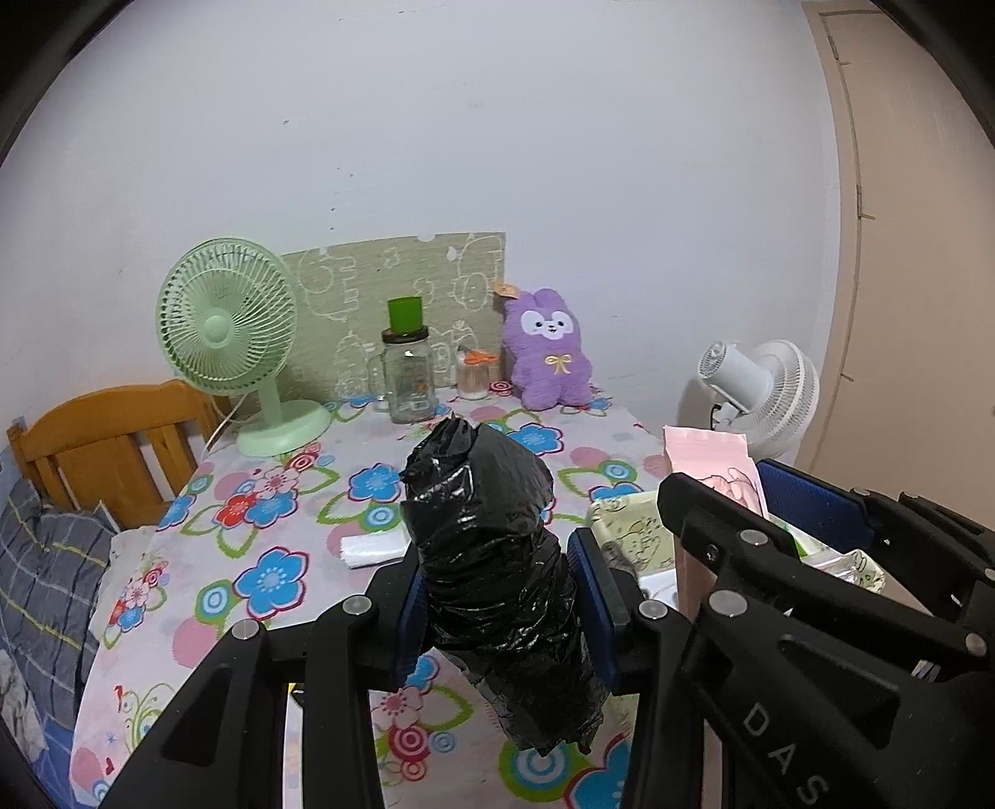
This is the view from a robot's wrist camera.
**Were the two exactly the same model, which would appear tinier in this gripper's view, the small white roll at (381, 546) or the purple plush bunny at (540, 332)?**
the purple plush bunny

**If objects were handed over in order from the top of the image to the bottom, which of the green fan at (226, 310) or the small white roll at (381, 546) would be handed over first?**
the green fan

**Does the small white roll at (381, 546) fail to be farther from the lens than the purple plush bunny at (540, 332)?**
yes

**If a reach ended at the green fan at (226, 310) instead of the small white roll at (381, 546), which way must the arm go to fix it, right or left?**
right

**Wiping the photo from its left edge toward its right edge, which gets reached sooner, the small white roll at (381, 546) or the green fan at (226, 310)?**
the green fan

